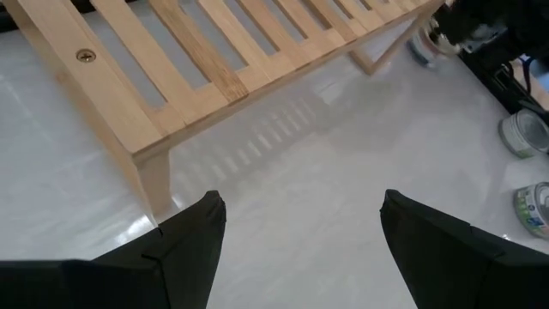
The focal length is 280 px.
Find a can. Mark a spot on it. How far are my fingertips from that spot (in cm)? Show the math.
Where the fingertips would meet: pixel (302, 205), depth: about 11.0 cm
Can: pixel (530, 196), depth: about 43.5 cm
Forward = object depth - fingertip depth = 43.5 - 11.0 = 32.5 cm
Right of the fingertips: about 39.1 cm
Down from the fingertips: about 4.3 cm
Total distance = sqrt(forward^2 + right^2 + down^2) = sqrt(32.5^2 + 39.1^2 + 4.3^2) = 51.0 cm
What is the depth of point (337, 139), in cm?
38.7
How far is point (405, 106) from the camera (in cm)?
45.9
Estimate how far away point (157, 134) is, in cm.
13.7
